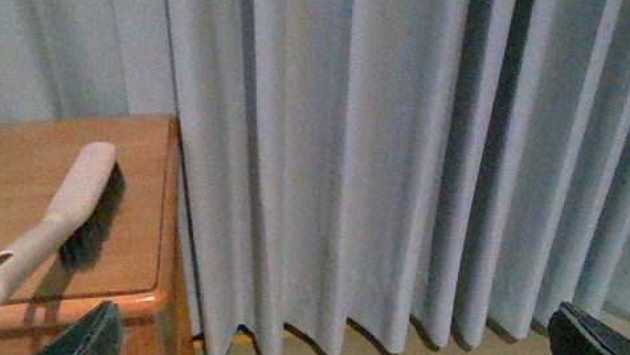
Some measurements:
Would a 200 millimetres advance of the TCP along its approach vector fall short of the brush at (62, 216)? yes
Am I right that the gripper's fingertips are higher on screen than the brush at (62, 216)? No.
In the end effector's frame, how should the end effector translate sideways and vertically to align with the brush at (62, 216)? Move 18.1 centimetres left and 13.9 centimetres down.
